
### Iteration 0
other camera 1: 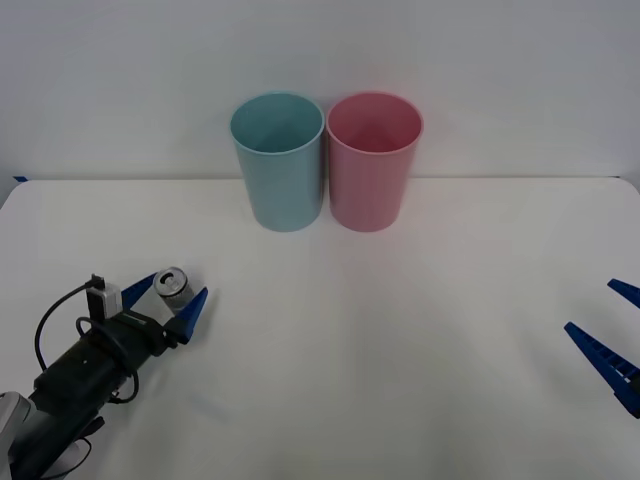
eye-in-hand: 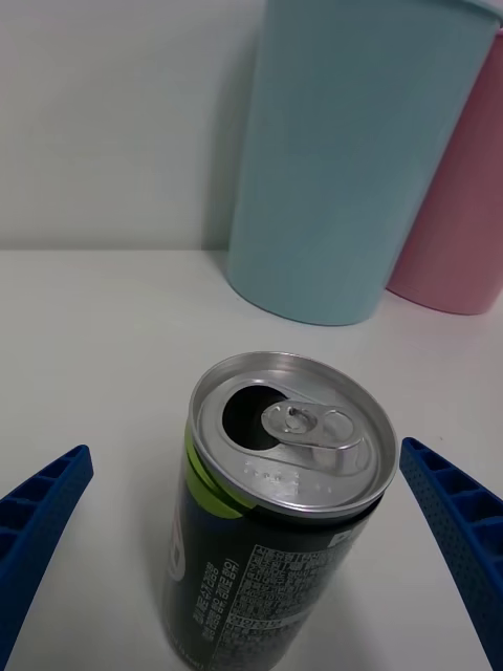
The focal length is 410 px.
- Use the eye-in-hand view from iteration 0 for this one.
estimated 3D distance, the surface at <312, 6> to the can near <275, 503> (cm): 27.8

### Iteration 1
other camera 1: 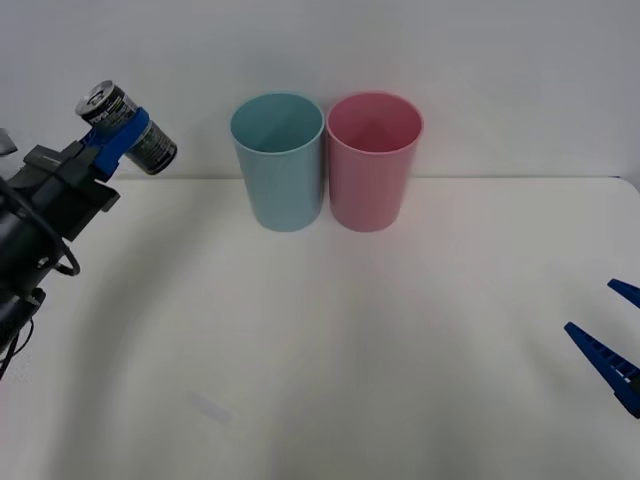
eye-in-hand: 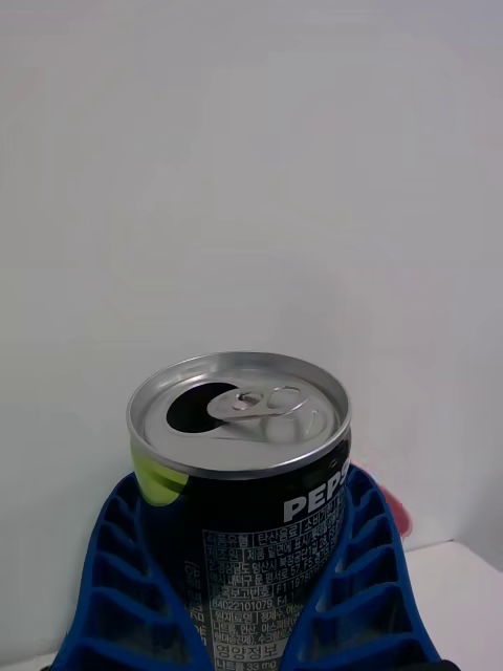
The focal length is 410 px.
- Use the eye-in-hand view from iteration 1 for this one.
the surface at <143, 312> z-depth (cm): 37.2
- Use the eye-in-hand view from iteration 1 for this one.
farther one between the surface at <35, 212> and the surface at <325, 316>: surface at <325, 316>
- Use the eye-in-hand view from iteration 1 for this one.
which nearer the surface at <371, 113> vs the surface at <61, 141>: surface at <61, 141>
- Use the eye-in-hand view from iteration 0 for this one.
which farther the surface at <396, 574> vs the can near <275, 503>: surface at <396, 574>
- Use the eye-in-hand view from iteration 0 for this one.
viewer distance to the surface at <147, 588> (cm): 15.8
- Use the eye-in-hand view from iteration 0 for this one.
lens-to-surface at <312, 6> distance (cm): 24.0
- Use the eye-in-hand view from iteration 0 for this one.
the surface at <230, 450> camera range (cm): 9.3
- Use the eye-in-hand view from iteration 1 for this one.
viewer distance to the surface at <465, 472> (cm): 81.1
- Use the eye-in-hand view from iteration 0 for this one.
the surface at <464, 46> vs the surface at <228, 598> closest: surface at <228, 598>
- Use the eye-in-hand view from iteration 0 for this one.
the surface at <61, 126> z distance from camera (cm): 32.7
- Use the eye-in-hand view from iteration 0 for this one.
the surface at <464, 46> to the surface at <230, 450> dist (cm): 28.0
